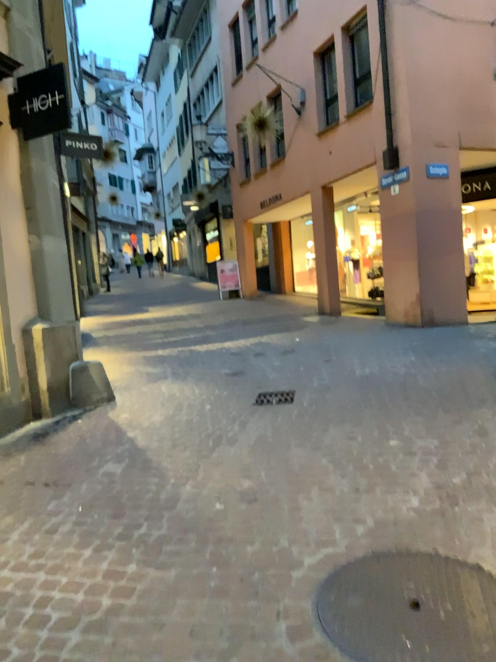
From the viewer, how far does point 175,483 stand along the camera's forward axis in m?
3.21

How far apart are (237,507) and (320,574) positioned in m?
0.75

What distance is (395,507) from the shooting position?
267 cm

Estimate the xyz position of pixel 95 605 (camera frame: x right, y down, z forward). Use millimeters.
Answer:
(-584, 1085, 2135)

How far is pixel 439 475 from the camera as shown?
294 centimetres

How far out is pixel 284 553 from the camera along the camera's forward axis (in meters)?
2.37

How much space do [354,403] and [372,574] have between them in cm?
230

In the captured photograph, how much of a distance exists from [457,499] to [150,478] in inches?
67.6

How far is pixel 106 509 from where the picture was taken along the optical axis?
9.66 ft

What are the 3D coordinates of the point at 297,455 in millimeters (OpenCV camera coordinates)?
(314, 822, 3463)

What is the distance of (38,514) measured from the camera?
2.95 meters

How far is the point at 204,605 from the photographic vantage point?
207 cm

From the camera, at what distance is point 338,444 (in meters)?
3.59

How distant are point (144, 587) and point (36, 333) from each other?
3.16 meters

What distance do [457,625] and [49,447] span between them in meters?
3.05

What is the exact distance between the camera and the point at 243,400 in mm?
4609

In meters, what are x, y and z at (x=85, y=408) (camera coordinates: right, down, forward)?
(-1.39, 0.73, 4.77)
